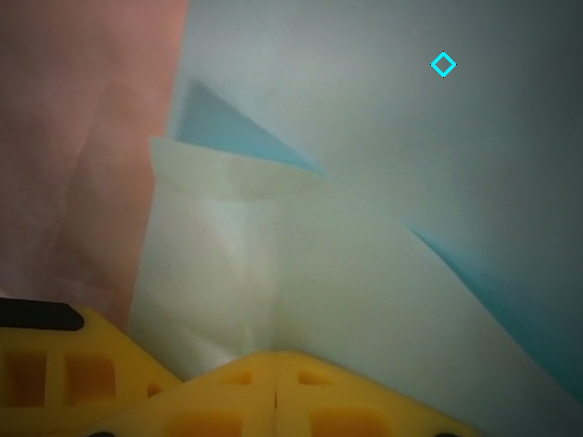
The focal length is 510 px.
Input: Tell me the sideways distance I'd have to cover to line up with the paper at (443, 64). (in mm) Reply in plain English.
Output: 19 mm to the right.
